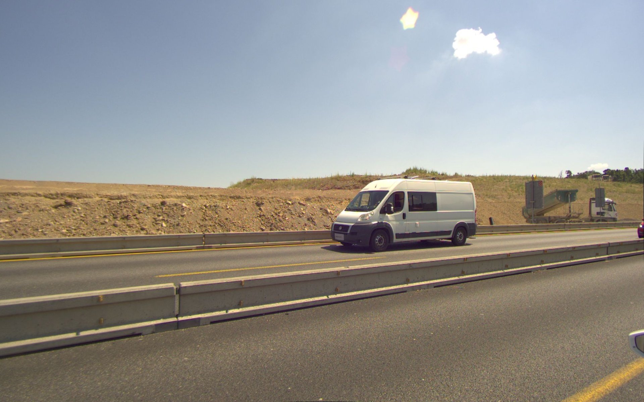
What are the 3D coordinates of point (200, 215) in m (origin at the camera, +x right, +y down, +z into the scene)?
(-5.88, 0.57, 15.69)

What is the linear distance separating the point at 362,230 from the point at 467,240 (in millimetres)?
4754

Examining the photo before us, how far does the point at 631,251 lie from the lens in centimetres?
1077

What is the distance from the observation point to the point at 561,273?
7.25 metres

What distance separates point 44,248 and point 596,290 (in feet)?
41.7

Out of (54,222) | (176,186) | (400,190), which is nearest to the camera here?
(400,190)

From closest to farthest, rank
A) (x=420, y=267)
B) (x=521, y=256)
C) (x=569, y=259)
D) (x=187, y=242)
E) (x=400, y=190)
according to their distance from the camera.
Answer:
(x=420, y=267) < (x=521, y=256) < (x=569, y=259) < (x=187, y=242) < (x=400, y=190)

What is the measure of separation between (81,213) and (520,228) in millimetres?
23574

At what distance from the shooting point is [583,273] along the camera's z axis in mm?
7296

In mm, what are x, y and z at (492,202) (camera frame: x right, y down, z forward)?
(32644, -184, 64103)

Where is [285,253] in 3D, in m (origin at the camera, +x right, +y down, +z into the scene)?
(-1.14, 1.41, 9.70)

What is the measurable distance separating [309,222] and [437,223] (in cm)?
761

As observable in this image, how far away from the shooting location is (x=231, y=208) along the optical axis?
16968 millimetres

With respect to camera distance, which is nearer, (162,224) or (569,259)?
(569,259)

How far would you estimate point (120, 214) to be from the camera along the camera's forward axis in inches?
570

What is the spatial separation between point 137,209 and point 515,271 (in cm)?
1492

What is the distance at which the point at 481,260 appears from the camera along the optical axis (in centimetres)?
703

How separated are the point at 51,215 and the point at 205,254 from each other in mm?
9260

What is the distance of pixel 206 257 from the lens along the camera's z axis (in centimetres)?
862

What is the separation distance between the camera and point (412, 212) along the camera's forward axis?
38.0 feet

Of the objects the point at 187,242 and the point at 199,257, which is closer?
the point at 199,257

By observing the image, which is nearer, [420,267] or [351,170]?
[420,267]

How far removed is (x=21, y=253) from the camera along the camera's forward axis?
853 cm
